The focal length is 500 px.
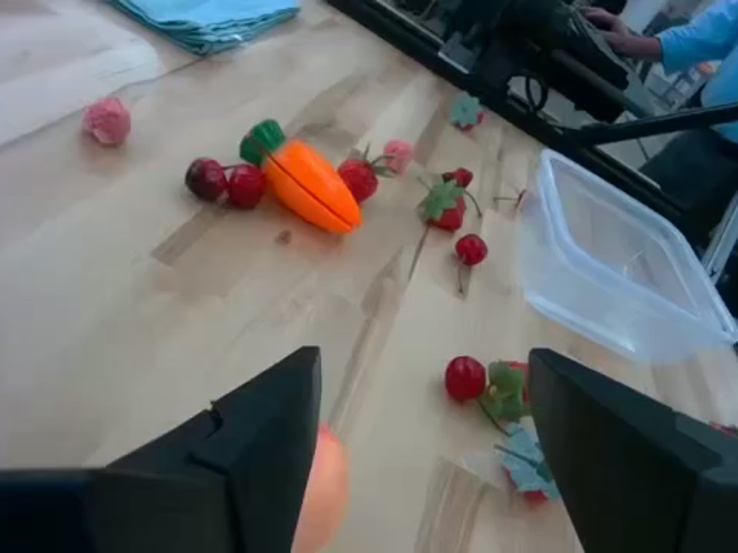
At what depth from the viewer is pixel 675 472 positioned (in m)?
0.060

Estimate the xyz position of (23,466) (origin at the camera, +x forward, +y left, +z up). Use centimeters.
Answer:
(18.3, 12.7, -7.0)

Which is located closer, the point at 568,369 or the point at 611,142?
the point at 568,369

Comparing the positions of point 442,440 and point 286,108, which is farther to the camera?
point 286,108

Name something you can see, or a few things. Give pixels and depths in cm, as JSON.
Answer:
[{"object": "pink-orange ball", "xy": [326, 484], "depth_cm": 18.9}]

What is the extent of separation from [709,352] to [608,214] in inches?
7.04

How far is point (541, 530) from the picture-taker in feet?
0.866

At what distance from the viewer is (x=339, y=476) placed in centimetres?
19.5

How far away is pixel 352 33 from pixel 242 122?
346 mm

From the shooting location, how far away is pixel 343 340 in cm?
29.4

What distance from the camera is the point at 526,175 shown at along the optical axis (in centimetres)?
60.8

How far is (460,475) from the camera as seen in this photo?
26.6cm

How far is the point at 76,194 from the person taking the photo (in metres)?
0.276

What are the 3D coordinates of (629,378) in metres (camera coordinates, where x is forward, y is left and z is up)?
(0.403, -0.215, -0.084)

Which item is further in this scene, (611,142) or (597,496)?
(611,142)

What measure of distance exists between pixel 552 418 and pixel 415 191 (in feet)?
1.232

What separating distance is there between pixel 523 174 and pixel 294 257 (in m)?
0.387

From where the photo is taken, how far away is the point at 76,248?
25.4cm
